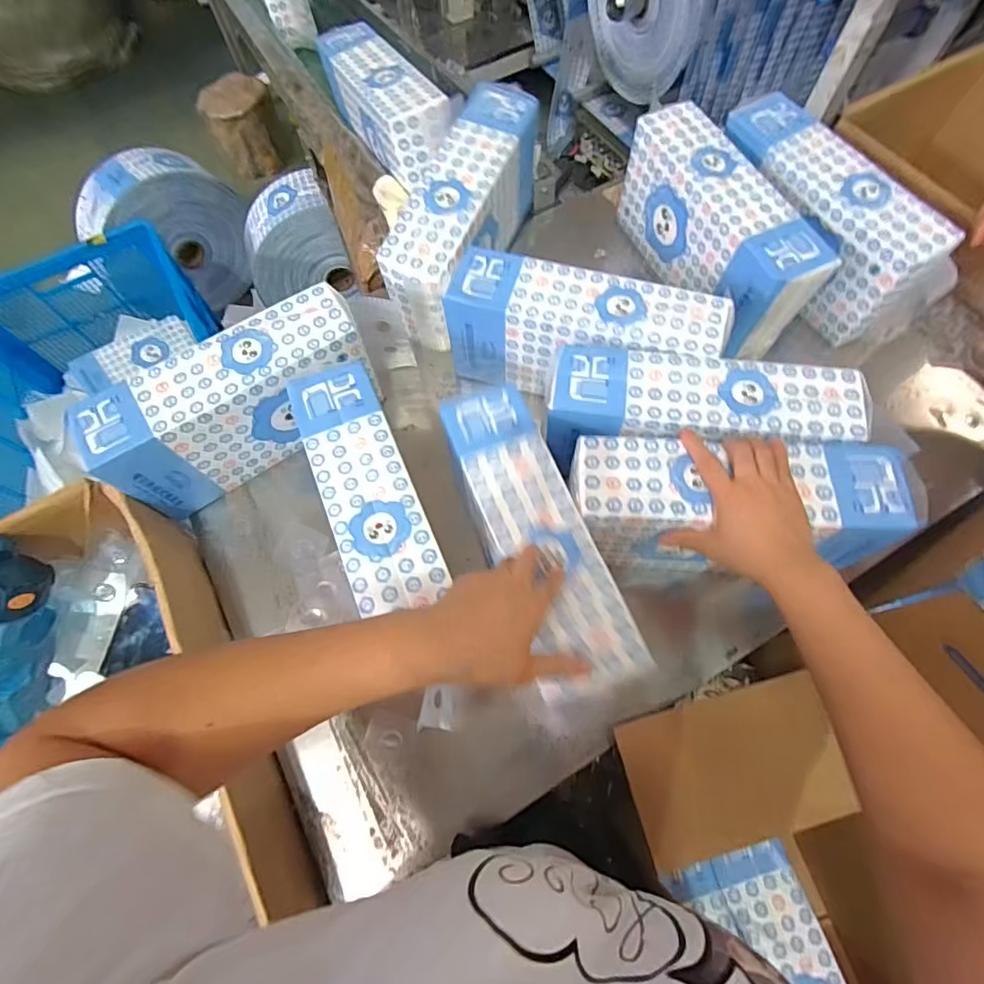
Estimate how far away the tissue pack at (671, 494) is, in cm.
55.2
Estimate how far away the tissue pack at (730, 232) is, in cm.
70.5
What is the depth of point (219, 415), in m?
0.57
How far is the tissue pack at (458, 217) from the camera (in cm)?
70.9
